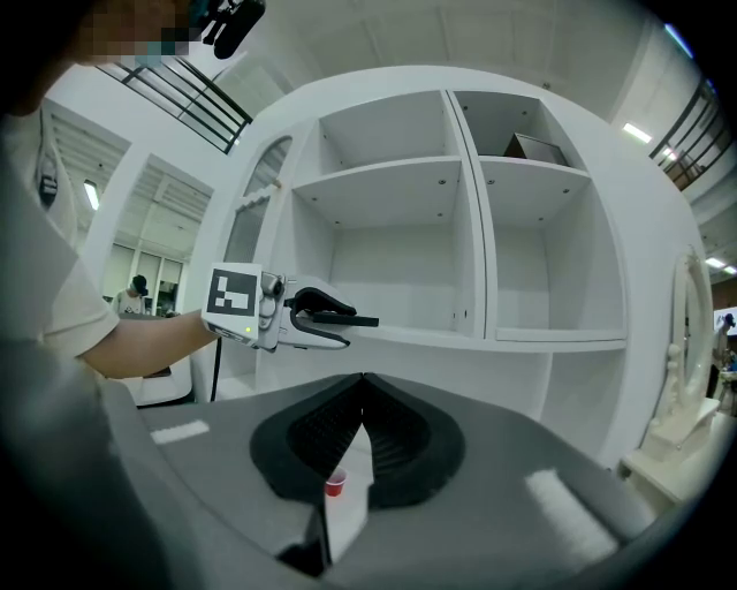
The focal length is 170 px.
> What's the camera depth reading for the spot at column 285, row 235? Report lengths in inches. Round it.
It's roughly 15 inches from the lens.
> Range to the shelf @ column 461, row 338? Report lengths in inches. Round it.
9 inches.
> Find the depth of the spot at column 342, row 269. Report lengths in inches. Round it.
23 inches from the camera.
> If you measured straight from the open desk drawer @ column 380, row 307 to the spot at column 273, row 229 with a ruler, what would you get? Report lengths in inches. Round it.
This photo doesn't show any open desk drawer.
